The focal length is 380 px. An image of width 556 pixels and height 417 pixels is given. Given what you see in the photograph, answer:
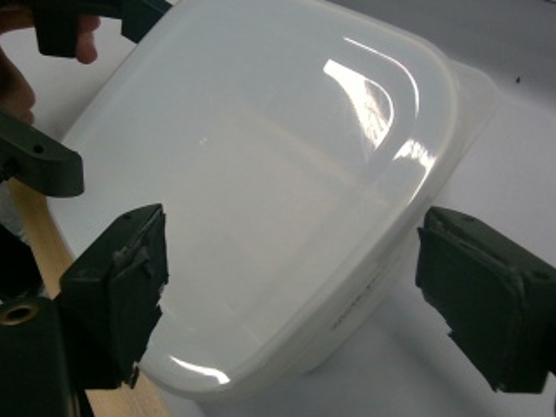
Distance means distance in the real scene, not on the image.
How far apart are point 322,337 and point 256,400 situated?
3.6cm

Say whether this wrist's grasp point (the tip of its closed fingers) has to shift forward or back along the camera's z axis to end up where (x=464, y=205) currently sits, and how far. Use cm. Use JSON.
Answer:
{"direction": "forward", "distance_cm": 3.6}

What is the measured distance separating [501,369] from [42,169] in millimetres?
126

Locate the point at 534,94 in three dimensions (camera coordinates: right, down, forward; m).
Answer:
(0.103, -0.046, 0.157)

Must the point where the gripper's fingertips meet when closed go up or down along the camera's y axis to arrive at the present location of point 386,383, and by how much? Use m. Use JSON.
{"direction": "down", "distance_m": 0.053}

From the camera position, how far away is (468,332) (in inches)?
3.29

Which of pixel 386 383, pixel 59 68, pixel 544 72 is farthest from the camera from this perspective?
pixel 59 68

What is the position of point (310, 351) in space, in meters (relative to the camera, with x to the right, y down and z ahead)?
(0.012, 0.056, 0.147)

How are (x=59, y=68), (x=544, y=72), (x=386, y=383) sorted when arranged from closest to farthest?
(x=386, y=383)
(x=544, y=72)
(x=59, y=68)

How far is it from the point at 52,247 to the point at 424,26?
0.836ft

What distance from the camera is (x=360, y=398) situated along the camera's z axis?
0.443 feet

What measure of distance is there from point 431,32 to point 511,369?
167 millimetres

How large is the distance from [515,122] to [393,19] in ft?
0.28

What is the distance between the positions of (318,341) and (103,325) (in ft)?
0.34

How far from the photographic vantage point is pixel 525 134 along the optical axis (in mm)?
152

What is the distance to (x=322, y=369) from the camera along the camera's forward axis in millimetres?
144

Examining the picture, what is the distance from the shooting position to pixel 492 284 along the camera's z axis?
0.07m

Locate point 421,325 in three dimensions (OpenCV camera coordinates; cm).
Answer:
(5.1, 4.2, 13.7)

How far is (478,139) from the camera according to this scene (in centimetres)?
15.7

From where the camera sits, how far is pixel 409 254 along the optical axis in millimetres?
149

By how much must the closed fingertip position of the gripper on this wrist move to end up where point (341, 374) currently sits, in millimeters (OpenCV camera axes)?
(20, 53, 28)

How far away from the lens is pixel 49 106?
10.97 inches

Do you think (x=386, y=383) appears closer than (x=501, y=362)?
No

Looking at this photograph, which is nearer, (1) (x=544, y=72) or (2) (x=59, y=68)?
(1) (x=544, y=72)

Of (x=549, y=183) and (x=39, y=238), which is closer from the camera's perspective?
(x=549, y=183)

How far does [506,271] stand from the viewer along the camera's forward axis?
0.239 feet

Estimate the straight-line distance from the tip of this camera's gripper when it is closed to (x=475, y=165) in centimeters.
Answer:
8.9
